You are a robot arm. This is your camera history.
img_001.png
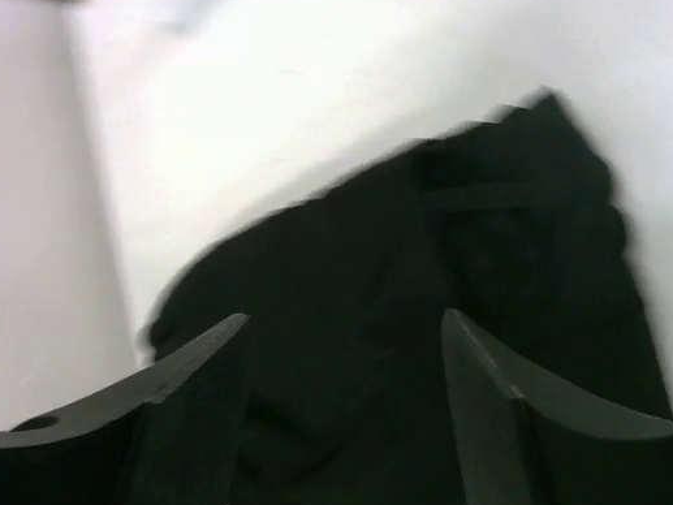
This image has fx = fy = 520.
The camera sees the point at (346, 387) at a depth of 334mm.
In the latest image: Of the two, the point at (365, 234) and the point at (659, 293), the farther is the point at (365, 234).
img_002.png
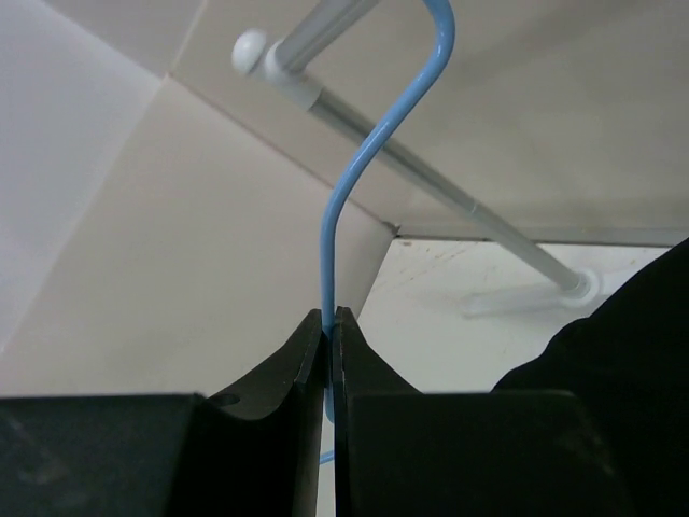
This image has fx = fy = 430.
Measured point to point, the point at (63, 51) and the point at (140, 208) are 269mm apart.
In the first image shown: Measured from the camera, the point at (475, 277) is 242mm away.
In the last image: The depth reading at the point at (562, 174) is 501mm.
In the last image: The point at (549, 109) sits 410mm from the camera.
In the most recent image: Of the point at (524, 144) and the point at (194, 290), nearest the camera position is the point at (524, 144).
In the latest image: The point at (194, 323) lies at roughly 803mm from the camera.
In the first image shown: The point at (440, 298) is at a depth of 254mm.
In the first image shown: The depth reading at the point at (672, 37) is 208mm.
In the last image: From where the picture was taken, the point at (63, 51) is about 673mm away.
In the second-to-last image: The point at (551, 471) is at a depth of 61mm.
